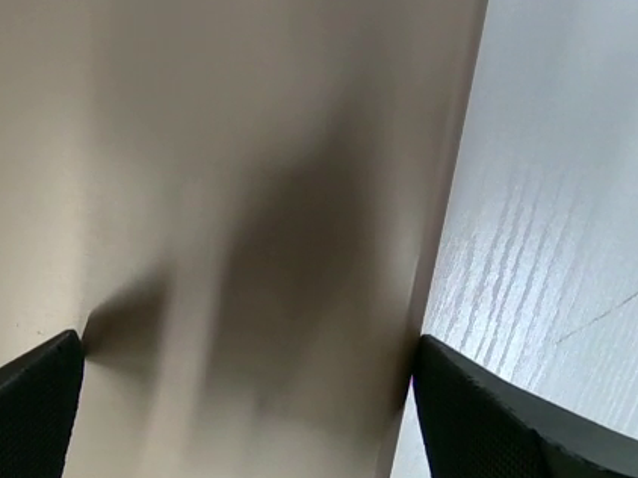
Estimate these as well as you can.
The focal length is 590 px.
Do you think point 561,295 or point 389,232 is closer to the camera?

point 389,232

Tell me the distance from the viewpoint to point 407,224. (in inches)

5.6

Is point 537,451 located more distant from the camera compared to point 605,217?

no

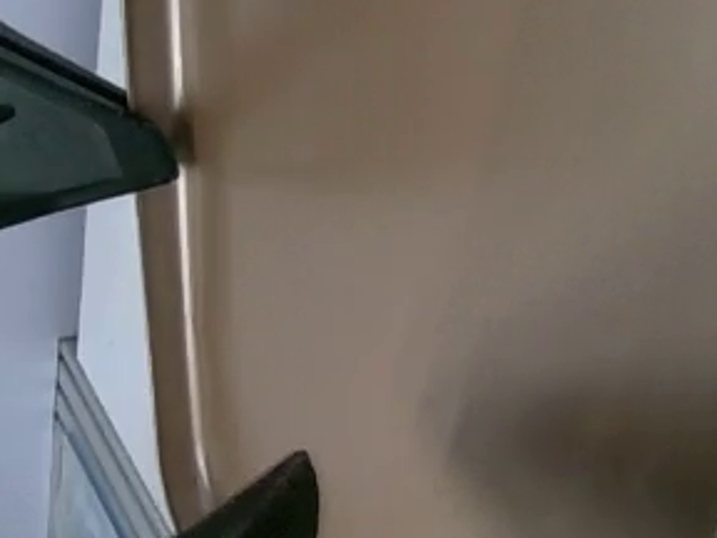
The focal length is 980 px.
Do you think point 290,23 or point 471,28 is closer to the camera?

point 471,28

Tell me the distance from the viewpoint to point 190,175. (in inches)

9.6

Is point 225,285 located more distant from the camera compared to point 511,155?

yes

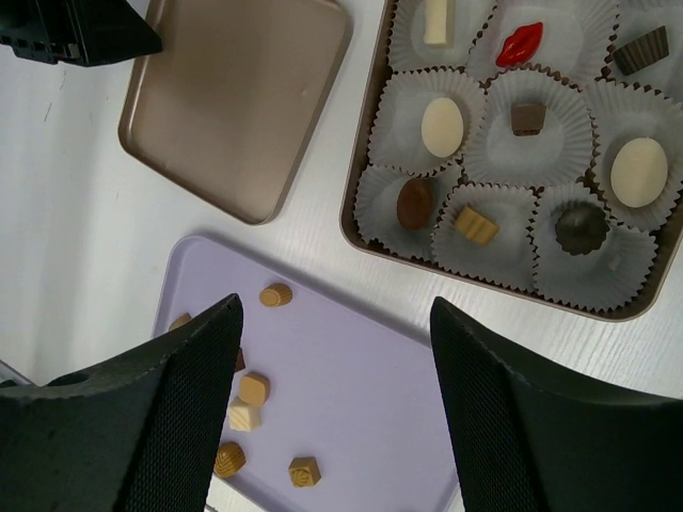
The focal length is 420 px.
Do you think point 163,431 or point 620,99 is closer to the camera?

point 163,431

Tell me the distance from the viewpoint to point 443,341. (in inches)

5.4

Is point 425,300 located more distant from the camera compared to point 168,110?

no

